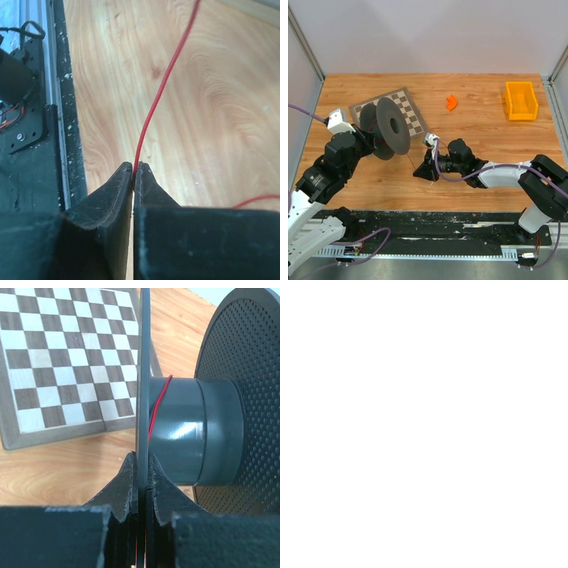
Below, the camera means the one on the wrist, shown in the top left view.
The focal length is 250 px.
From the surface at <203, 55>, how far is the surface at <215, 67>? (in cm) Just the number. 2.2
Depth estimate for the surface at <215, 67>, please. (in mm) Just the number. 258
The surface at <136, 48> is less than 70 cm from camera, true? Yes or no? yes
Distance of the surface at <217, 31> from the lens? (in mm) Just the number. 271
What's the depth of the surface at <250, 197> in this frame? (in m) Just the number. 0.203
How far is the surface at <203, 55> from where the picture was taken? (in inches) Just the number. 10.6
